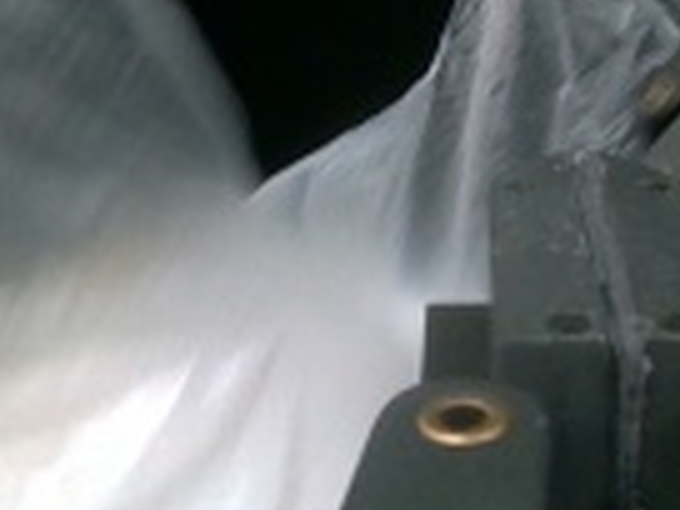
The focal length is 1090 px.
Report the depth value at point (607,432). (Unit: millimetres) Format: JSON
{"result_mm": 81}

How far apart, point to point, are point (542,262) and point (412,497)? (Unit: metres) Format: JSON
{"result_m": 0.034}

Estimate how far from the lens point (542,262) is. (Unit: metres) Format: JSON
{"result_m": 0.093}

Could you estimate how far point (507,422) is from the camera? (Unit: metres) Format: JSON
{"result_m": 0.071}

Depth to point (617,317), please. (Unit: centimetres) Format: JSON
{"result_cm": 8.4}

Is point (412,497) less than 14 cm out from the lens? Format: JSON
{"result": true}

